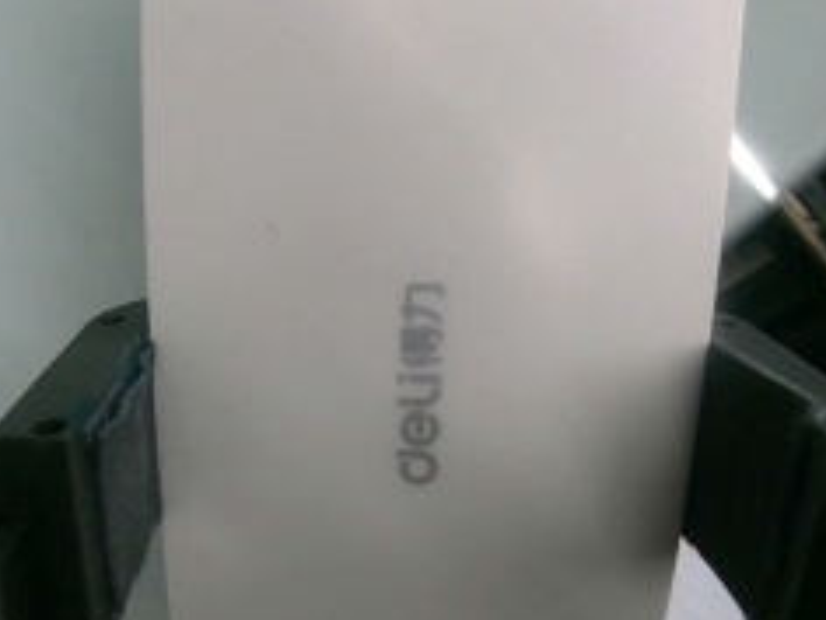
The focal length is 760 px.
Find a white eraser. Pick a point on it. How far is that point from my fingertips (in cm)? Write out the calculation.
Where the fingertips would meet: at (408, 387), depth ≈ 11.2 cm
White eraser: at (442, 313), depth ≈ 8.8 cm
Ahead = object depth - fingertip depth = 8.8 - 11.2 = -2.4 cm
Right of the fingertips ≈ 0.2 cm
Down from the fingertips ≈ -1.0 cm
Total distance = √(ahead² + right² + down²) = √((-2.4)² + 0.2² + (-1.0)²) = 2.6 cm
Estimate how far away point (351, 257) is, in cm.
8.8
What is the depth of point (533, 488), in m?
0.09
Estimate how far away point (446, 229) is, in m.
0.09
